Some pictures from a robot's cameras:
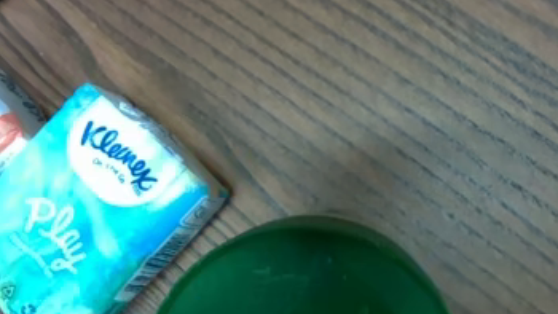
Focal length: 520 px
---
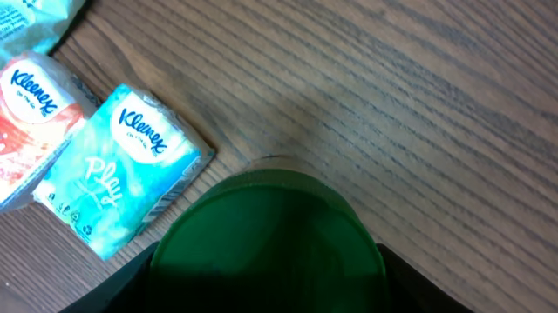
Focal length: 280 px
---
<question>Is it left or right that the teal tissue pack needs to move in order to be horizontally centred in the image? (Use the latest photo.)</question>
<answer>Right</answer>
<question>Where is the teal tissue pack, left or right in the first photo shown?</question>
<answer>Left</answer>
